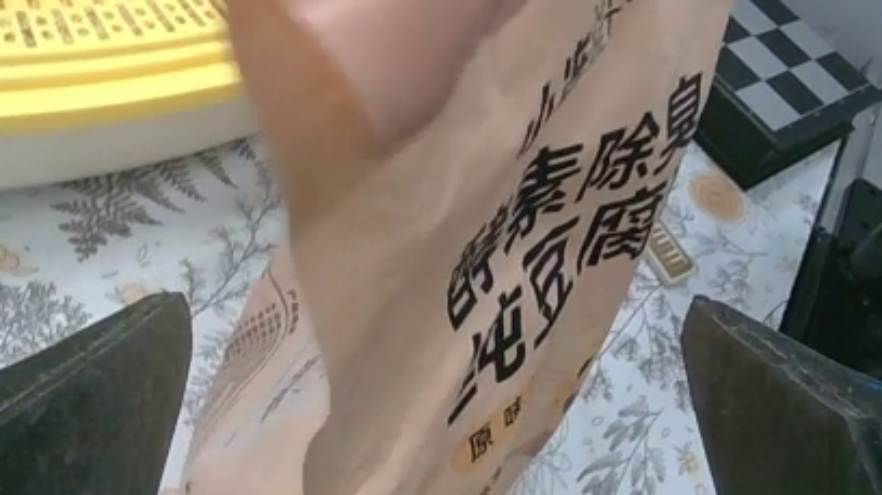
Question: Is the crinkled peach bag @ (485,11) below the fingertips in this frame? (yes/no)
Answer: No.

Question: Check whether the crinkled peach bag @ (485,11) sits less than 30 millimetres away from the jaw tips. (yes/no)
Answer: No.

